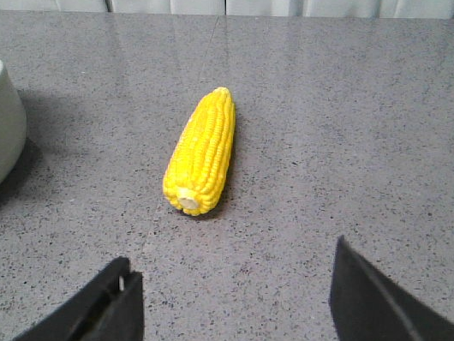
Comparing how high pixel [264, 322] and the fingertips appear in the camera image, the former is lower.
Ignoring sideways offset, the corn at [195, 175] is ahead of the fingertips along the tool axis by 22.4 cm.
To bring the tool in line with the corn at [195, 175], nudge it left.
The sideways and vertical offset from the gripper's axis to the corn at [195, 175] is 3.0 cm to the left and 5.5 cm down.
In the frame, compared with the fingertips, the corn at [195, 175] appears higher.
